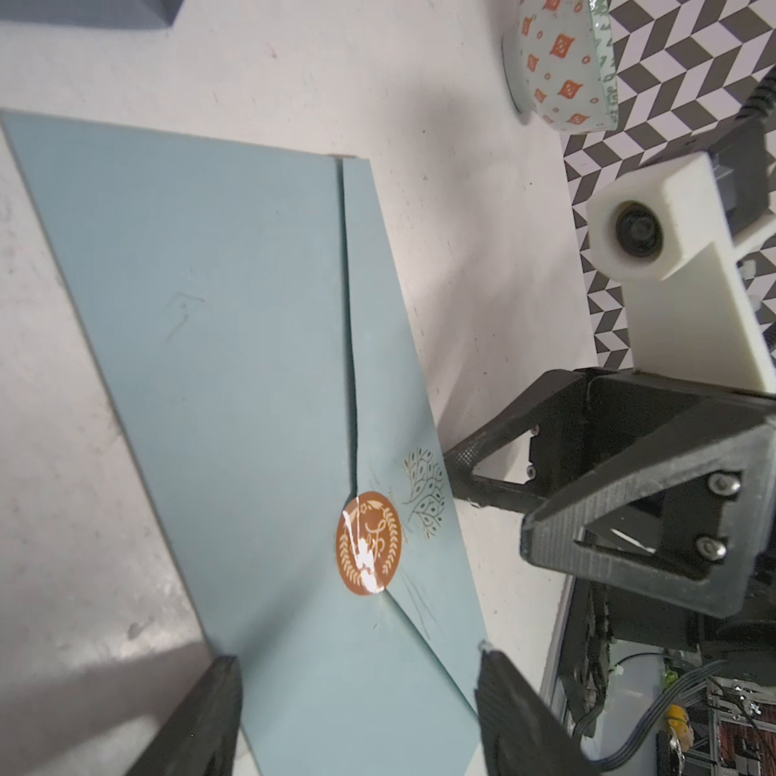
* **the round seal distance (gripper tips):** 5.1 cm
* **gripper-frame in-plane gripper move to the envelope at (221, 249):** left: 2.9 cm / up: 7.5 cm
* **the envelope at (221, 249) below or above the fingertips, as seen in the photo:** above
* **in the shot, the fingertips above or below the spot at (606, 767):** above
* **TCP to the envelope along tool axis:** 5.0 cm
